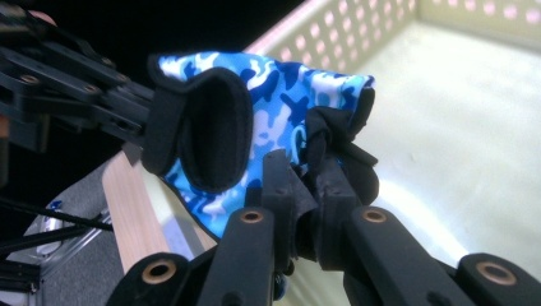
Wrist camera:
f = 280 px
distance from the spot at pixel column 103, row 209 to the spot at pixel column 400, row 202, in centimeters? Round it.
Approximately 133 centimeters.
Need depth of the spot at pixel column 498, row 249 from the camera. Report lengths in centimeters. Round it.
It's 16 centimeters away.
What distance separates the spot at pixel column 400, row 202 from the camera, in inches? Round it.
Maybe 8 inches.
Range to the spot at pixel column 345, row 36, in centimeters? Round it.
Somewhere near 23 centimeters.
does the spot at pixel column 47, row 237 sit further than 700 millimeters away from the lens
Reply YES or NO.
YES
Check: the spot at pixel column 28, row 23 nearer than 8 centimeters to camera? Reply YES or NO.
NO
